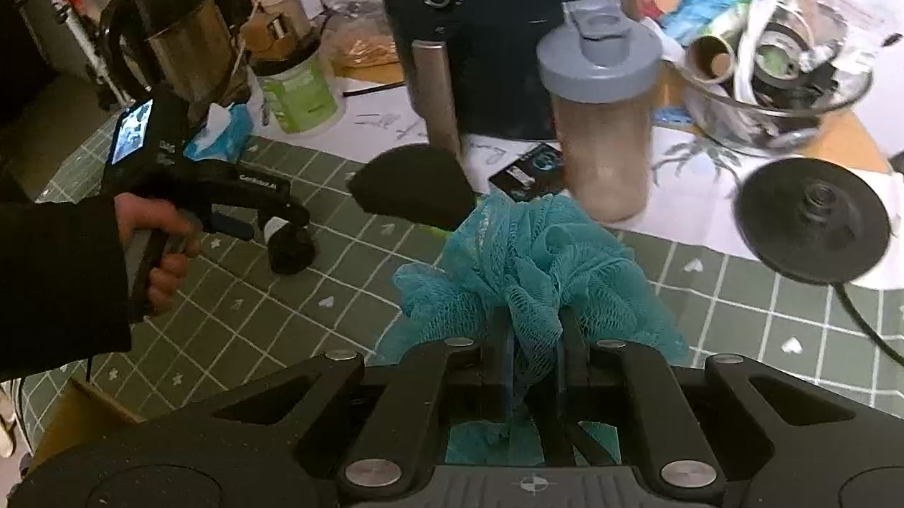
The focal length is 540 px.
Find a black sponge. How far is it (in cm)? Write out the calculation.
Pixel: (418, 183)
Edge pixels: (405, 219), (422, 144)
Span in the image = √((422 − 405)² + (219 − 144)²) = 77 px
Actual span ≈ 6.8 cm
Depth = focal length × actual span ÷ span in the image = 540 × 6.8 ÷ 77 = 47.7 cm
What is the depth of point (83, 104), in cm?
226.0
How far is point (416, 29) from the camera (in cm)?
48.7
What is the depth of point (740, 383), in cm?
8.2
